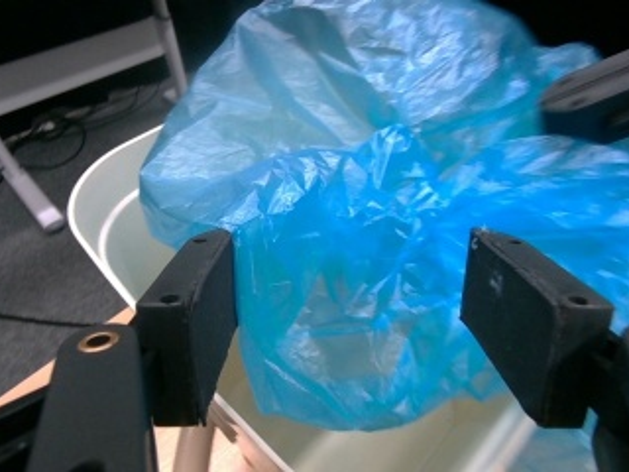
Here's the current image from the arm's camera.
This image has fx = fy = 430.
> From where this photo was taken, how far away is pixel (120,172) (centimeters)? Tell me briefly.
The range from the camera to pixel (120,172) is 17.2 cm.
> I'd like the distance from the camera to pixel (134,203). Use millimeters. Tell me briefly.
The camera sees pixel (134,203) at a depth of 180 mm.
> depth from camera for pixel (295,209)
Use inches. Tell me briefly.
The camera sees pixel (295,209) at a depth of 5.1 in.
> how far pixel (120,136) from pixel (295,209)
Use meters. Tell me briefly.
A string stretched from pixel (120,136) to pixel (295,209) would measure 1.851 m.
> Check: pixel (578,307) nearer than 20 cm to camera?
Yes.
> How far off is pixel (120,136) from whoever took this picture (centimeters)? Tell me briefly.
Pixel (120,136) appears at a camera distance of 175.2 cm.
